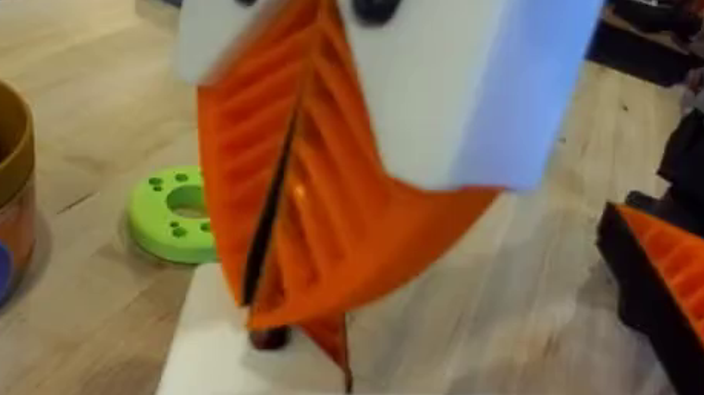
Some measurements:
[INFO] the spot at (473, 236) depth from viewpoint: 46.5cm
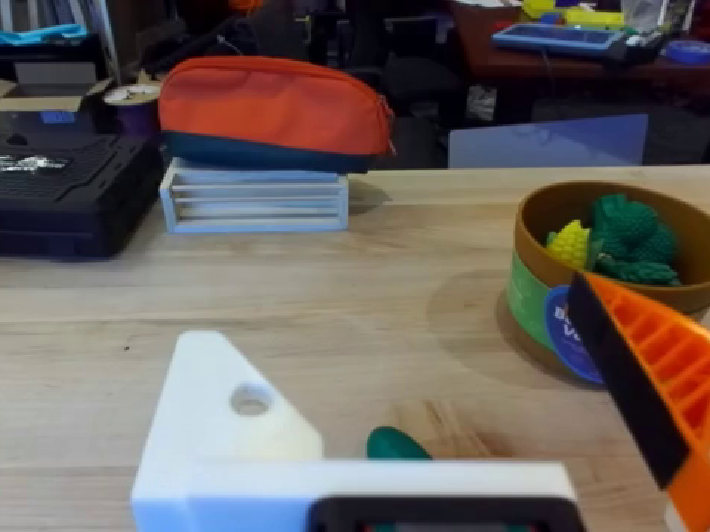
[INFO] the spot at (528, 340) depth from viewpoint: 41.4cm
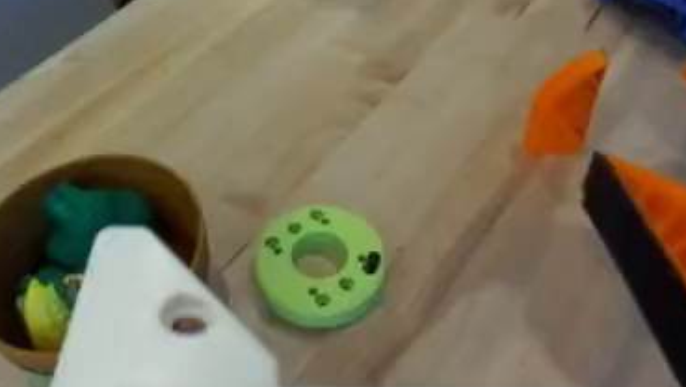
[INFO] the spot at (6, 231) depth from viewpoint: 39.0cm
